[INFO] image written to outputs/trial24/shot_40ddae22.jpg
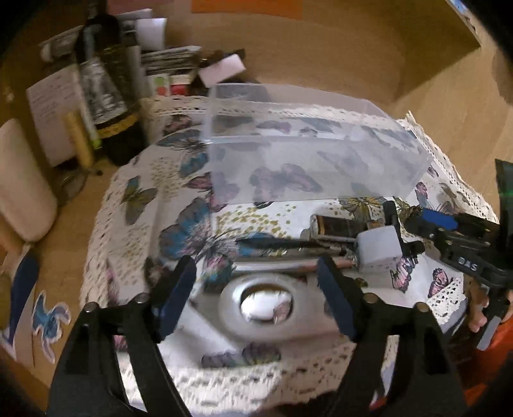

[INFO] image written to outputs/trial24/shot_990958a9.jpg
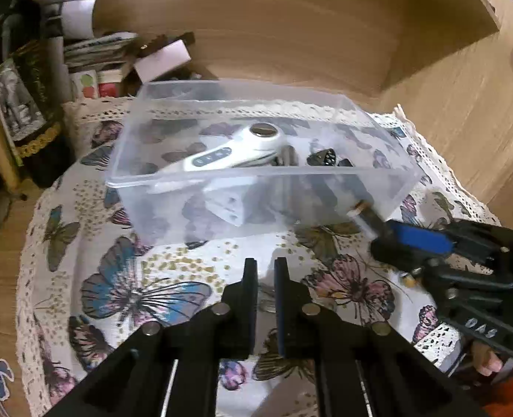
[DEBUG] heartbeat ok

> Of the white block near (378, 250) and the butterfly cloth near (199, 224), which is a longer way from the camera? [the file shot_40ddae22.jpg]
The butterfly cloth.
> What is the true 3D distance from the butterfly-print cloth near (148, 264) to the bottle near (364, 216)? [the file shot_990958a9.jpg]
Roughly 6.4 in.
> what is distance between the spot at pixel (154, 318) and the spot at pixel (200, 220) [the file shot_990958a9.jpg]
Roughly 3.0 in.
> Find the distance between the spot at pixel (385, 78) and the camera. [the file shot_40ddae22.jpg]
Roughly 13.7 in.
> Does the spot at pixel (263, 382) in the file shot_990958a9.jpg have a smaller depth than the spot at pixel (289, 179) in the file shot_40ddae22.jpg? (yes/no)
Yes.
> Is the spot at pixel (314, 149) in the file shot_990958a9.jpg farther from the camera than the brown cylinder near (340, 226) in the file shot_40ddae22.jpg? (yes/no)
Yes.
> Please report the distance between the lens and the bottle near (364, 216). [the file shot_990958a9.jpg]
Roughly 5.9 in.
